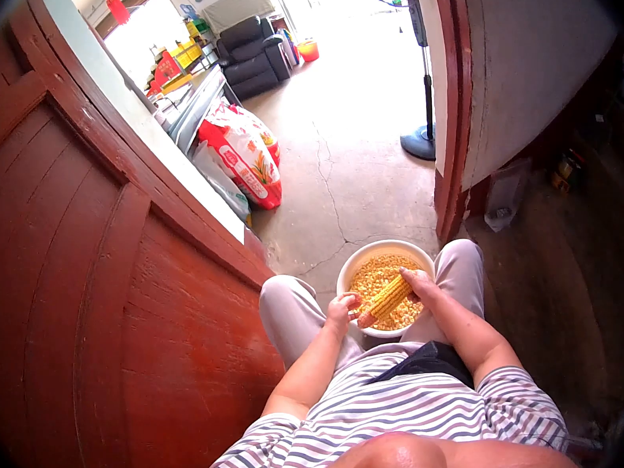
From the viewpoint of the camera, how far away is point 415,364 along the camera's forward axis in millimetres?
345

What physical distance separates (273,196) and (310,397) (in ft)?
3.665

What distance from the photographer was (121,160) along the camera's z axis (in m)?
0.364

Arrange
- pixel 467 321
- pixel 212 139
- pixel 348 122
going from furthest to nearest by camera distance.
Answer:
pixel 348 122 > pixel 212 139 > pixel 467 321

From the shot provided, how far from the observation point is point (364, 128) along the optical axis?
157.7cm

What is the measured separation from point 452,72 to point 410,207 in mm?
778

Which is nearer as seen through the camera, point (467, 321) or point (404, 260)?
point (467, 321)

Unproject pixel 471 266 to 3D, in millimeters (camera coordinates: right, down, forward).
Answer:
(368, 74, 473)

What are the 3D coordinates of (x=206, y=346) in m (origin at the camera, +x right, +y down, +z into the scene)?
(-0.244, 0.261, 0.484)

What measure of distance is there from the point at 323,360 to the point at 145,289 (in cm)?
38.0

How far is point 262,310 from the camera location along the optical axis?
0.568 metres

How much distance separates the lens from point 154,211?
0.443 meters

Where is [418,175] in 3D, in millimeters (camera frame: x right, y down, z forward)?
(582, -318, 1212)

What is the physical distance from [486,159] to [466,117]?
0.175 metres

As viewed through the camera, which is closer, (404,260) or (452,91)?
(452,91)

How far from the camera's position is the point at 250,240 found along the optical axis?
108.1cm

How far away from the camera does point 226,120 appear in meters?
1.024

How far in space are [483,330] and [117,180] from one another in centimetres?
73.7

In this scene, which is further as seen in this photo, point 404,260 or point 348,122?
point 348,122

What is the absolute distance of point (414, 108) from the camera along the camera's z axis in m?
1.768

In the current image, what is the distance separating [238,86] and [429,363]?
3191mm

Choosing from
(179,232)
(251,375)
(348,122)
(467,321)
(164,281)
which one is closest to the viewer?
(467,321)

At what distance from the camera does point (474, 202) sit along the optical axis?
0.733 m
